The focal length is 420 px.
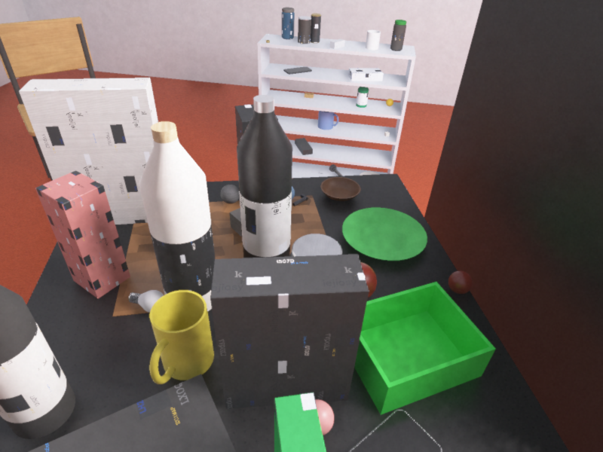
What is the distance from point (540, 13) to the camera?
27.42 inches

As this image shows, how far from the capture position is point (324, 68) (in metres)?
2.36

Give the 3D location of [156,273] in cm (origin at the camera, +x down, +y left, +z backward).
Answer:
(8.6, 26.2, -75.9)

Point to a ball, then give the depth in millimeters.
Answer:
(230, 193), 910 millimeters

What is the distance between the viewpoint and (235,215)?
0.84m

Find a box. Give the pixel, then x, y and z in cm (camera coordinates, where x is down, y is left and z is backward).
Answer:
(96, 134), at (-16.2, 36.2, -74.4)

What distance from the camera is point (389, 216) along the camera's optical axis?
0.91 meters

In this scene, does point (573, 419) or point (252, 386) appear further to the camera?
point (573, 419)

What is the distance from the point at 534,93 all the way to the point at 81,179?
0.76m

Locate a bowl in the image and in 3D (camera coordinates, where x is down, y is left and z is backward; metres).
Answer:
[340, 188], at (-0.089, -0.092, -1.000)

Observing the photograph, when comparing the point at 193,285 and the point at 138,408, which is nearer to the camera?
the point at 138,408

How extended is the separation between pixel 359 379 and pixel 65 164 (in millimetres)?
634

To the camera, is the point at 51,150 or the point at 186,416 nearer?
the point at 186,416

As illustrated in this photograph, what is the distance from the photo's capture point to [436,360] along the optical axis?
63.3 cm

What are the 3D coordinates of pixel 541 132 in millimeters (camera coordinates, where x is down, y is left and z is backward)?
(-159, -406, -711)

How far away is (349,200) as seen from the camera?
0.97 m

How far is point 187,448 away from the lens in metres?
0.49

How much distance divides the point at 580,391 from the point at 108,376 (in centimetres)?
71.5

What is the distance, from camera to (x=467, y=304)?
72.9cm

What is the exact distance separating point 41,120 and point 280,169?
0.42 meters
